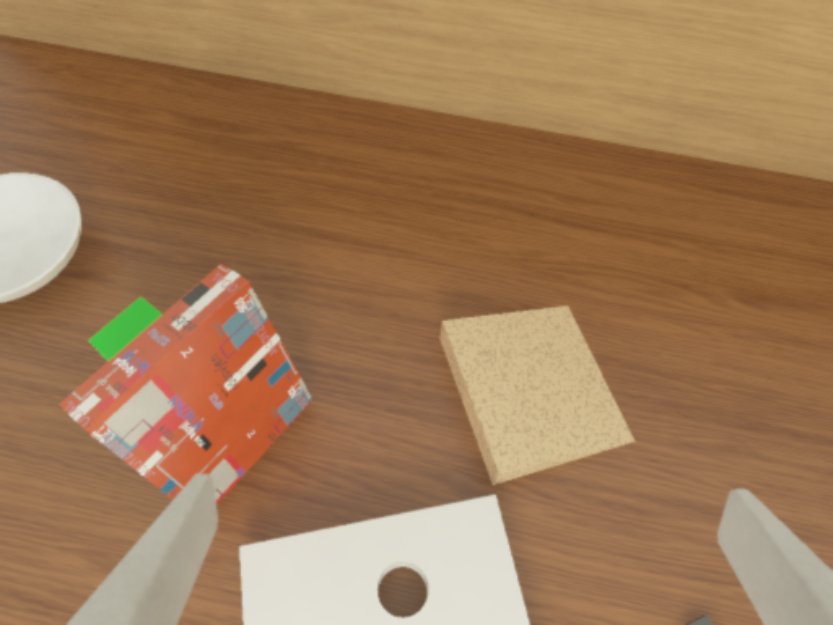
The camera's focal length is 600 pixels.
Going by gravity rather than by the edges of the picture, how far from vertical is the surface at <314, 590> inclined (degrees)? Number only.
90
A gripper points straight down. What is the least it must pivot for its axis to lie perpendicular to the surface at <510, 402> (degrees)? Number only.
15
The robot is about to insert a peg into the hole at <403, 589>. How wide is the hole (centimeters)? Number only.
3.4
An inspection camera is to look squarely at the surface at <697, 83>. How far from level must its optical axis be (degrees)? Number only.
0
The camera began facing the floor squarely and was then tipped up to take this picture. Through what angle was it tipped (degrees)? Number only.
30
